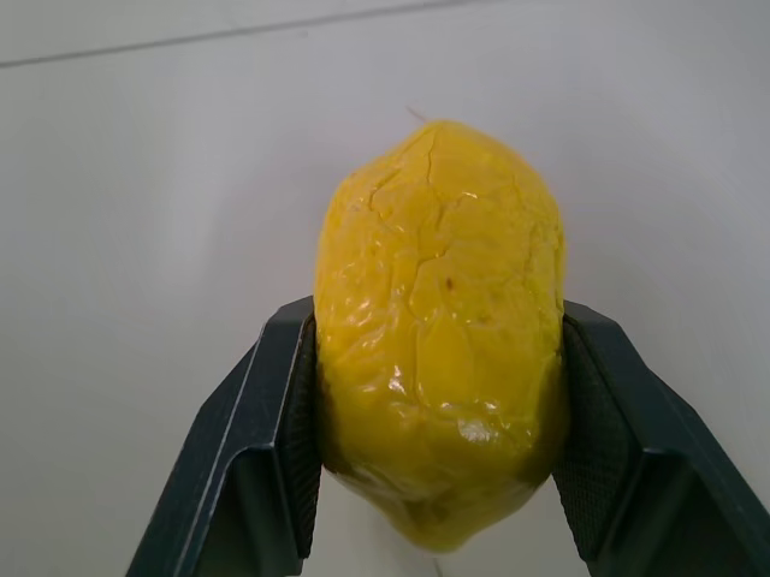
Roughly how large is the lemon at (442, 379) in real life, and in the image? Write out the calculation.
Physical size ≈ 7.4 cm
Endpoints: (436, 121), (446, 551)
Apparent size = sqrt((446 - 436)^2 + (551 - 121)^2) = 430 px
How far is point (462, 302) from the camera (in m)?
0.067
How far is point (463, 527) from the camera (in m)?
0.072
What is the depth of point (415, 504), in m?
0.069
